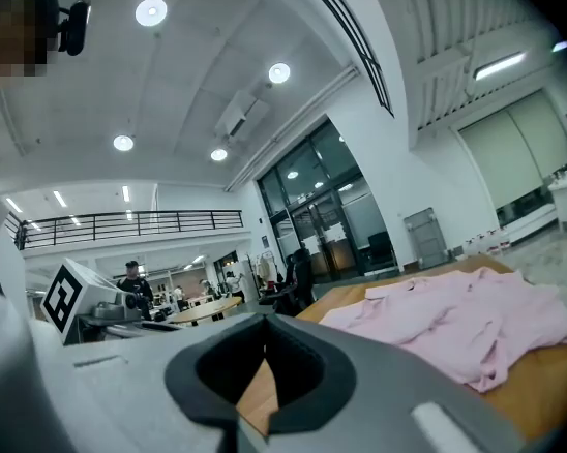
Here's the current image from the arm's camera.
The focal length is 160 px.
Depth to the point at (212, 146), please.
About 535.2 centimeters from the camera.

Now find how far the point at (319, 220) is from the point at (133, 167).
Roughly 636.7 centimeters.

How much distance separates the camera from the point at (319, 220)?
Maybe 471.8 centimeters.

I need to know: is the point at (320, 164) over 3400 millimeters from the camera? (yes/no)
yes

